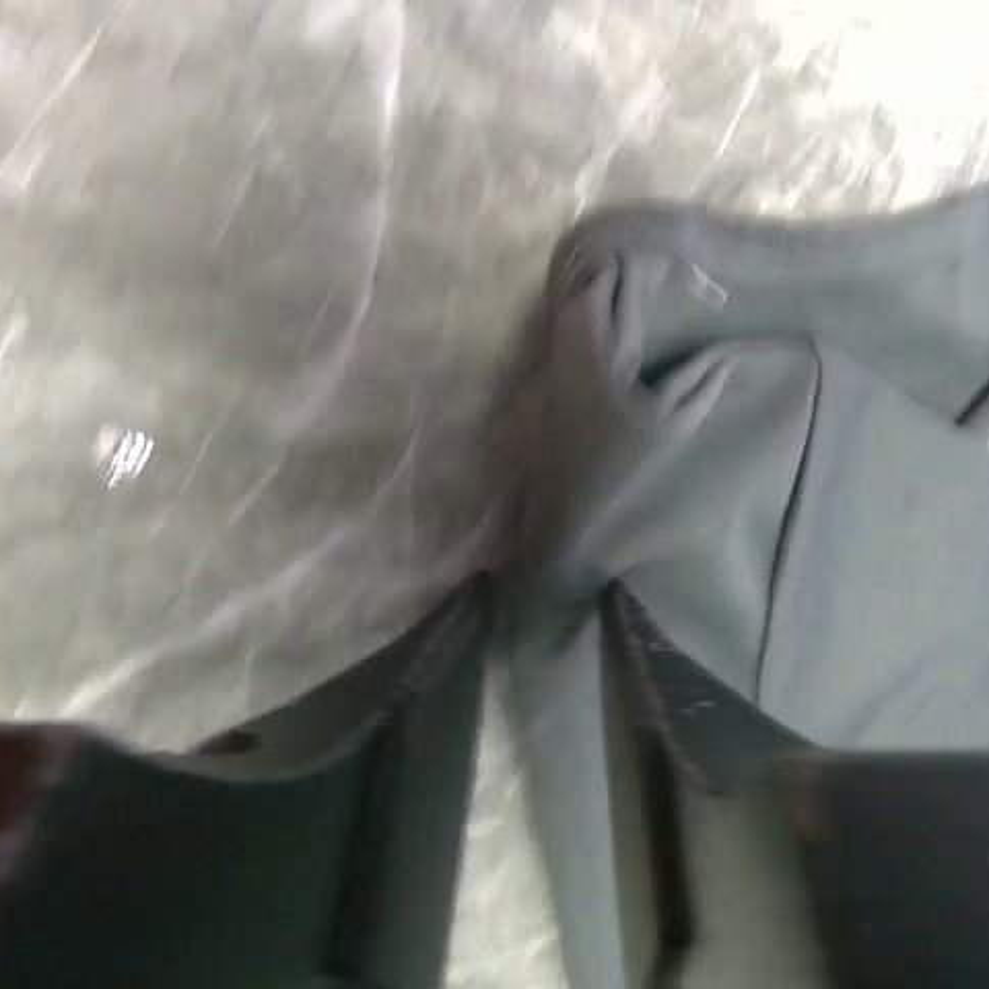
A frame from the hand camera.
How much more must the gripper move forward for its fingers to be level with the grey cloth @ x=897, y=462 (inches)? Answer in JSON. -> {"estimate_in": 1.9}
Camera view: the grey cloth @ x=897, y=462 left or right of the gripper? Answer in JSON. -> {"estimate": "right"}
